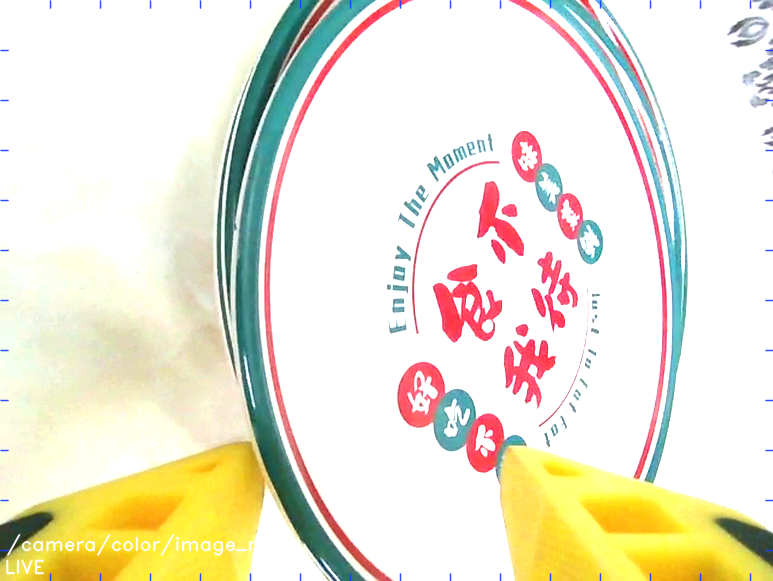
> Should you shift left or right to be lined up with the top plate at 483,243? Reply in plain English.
right
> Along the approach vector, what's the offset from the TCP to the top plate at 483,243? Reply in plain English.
Roughly 66 mm.
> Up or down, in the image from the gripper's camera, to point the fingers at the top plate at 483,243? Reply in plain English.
That's a move up.
